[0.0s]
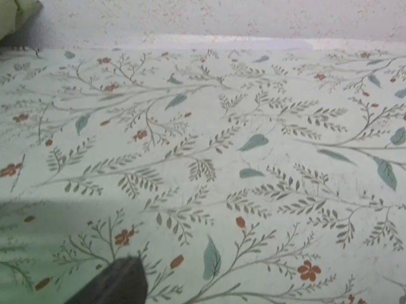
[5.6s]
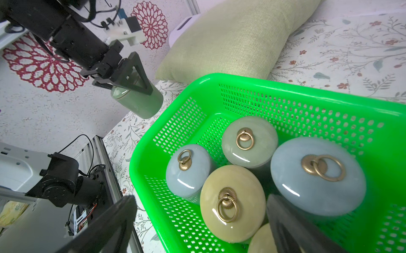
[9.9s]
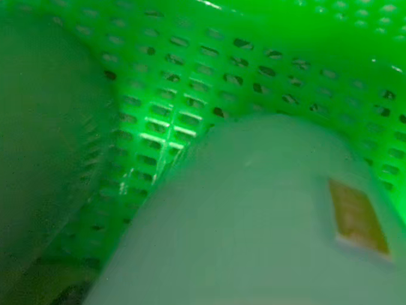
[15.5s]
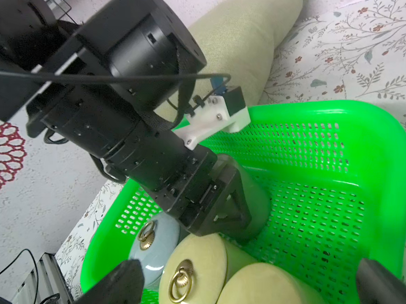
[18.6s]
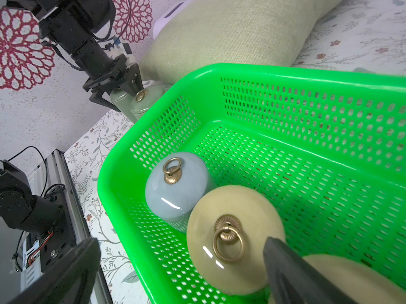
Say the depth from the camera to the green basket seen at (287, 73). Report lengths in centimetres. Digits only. 22.9
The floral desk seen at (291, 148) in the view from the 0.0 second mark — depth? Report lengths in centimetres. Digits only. 33.0
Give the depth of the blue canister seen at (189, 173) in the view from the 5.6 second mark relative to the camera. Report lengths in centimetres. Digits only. 21.2
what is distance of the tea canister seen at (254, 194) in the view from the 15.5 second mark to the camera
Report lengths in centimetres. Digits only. 27.8
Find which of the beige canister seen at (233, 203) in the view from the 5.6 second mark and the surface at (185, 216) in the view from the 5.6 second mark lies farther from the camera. surface at (185, 216) in the view from the 5.6 second mark
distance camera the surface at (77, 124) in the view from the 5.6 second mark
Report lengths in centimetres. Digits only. 59.2
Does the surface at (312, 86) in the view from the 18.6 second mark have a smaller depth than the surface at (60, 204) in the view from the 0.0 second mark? Yes.
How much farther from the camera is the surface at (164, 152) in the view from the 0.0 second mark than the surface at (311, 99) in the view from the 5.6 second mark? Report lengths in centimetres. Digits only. 16.4
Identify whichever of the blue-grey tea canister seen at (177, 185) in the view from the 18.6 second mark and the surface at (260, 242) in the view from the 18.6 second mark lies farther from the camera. blue-grey tea canister seen at (177, 185) in the view from the 18.6 second mark
